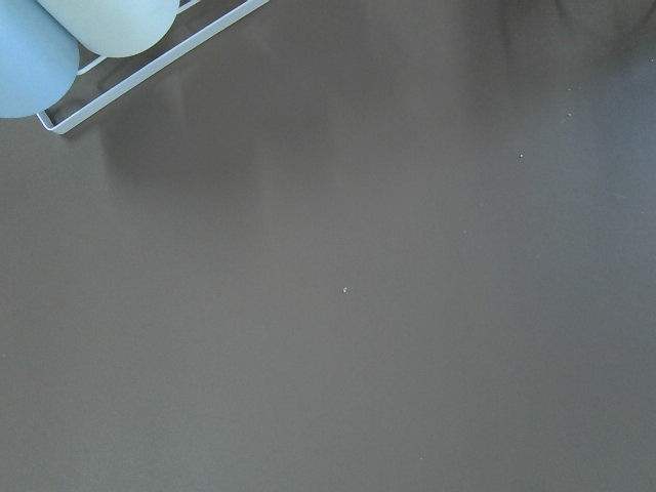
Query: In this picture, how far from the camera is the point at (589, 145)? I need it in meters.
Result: Roughly 0.365 m.
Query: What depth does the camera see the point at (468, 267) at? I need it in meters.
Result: Roughly 0.368 m.
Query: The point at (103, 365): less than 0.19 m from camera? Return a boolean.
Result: False
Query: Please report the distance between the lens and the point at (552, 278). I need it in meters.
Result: Roughly 0.366 m.
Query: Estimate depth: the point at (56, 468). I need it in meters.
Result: Roughly 0.377 m.
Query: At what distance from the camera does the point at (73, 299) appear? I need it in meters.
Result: Roughly 0.377 m.
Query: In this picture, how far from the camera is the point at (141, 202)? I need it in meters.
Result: Roughly 0.375 m.
